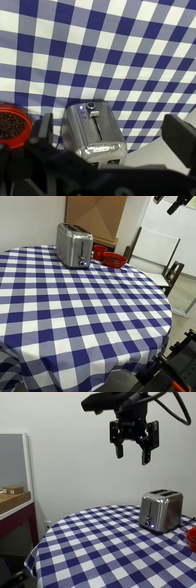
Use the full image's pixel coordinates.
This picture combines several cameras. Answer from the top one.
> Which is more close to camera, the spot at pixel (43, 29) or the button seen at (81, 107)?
The spot at pixel (43, 29)
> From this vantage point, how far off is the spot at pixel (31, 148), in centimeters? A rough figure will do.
Approximately 11 centimeters
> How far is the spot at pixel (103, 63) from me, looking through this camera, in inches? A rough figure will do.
Approximately 22 inches
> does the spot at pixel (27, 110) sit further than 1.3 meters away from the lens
No
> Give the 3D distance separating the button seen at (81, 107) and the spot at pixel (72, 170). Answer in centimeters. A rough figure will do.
Approximately 51 centimeters
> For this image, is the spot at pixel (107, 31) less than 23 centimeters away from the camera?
No
